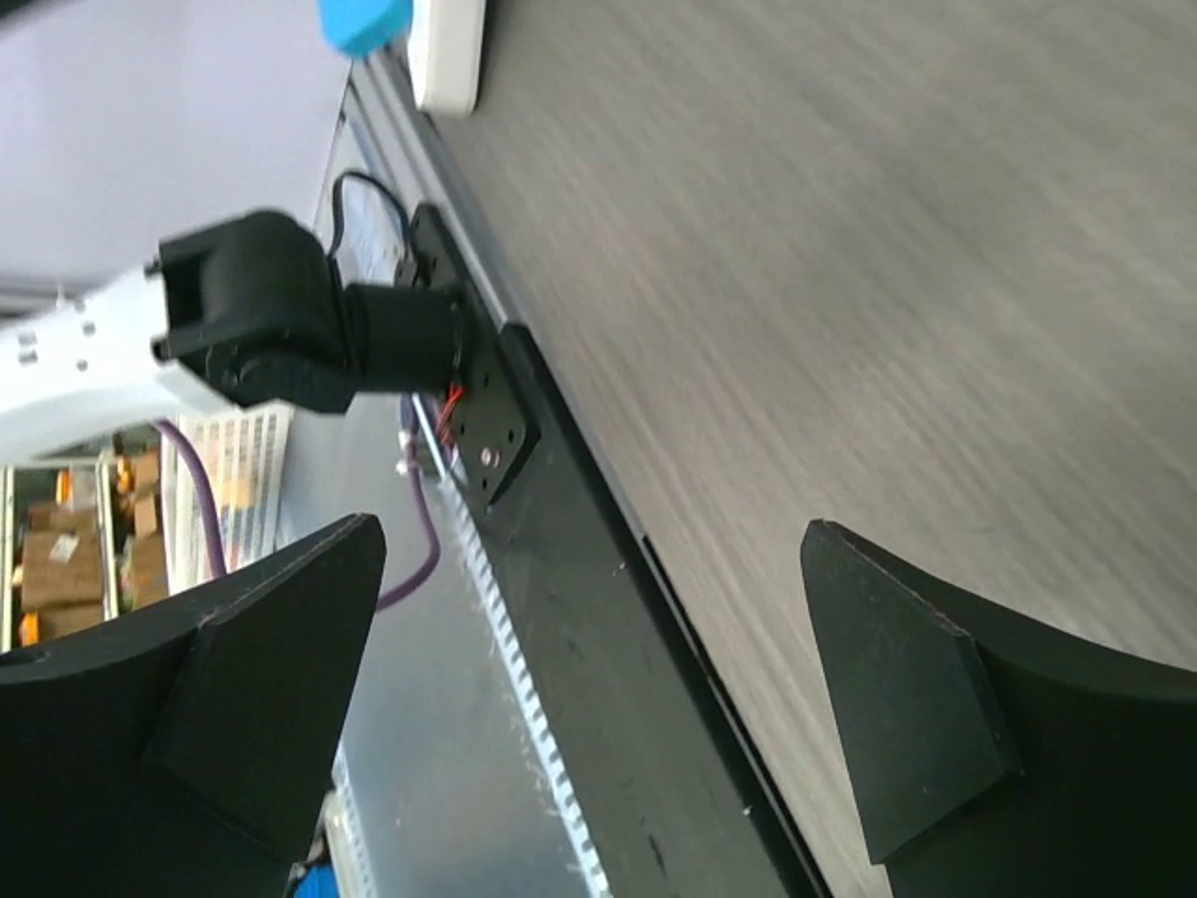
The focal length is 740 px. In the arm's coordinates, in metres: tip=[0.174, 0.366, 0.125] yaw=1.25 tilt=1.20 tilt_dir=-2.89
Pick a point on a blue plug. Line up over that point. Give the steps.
Blue plug: at (371, 32)
Where the gripper would land: (898, 517)
Error right in the picture ~ -0.277 m
Error up in the picture ~ 0.256 m
Picture right, in the arm's axes = (cos(yaw), sin(yaw)) = (cos(1.25), sin(1.25)) = (0.315, 0.949)
Picture up, in the arm's axes = (-sin(yaw), cos(yaw)) = (-0.949, 0.315)
Move = error right * picture right + error up * picture up = -0.277 * (0.315, 0.949) + 0.256 * (-0.949, 0.315) = (-0.330, -0.182) m
Target = tip + move = (0.174, 0.366) + (-0.330, -0.182) = (-0.156, 0.184) m
Distance to move = sqrt((-0.330)**2 + (-0.182)**2) = 0.377 m
Lined up already (within 0.02 m)? 0.377 >= 0.02, so no
